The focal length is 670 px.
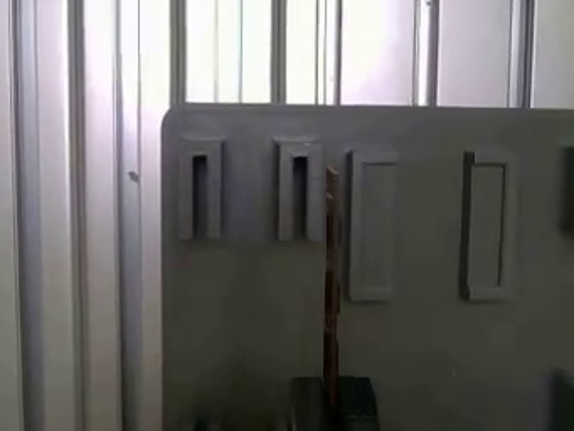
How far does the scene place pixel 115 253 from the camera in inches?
10.41

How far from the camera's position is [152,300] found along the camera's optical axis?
267mm

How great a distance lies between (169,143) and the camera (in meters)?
0.252

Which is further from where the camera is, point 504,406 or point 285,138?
point 504,406

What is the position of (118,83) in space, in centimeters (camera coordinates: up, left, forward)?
(5.2, 6.6, 25.8)

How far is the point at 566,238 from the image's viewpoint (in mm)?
270

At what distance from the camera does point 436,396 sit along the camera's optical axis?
27.4cm

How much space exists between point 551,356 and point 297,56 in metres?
0.160

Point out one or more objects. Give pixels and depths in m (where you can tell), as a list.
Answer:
- grey fixture plate [423,356]: 0.271 m
- narrow strip [330,273]

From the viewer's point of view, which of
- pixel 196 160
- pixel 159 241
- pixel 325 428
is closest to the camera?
pixel 325 428

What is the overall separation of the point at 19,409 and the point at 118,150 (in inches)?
4.41

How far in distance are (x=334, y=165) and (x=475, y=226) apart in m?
0.060

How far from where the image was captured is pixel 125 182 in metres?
0.262

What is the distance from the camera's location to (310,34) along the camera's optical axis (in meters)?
0.261

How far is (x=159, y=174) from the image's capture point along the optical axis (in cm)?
26.2

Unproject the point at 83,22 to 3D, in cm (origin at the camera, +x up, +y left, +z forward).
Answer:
(7.5, 7.9, 25.4)

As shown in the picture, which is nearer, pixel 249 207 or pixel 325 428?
pixel 325 428

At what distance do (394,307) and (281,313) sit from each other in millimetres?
45
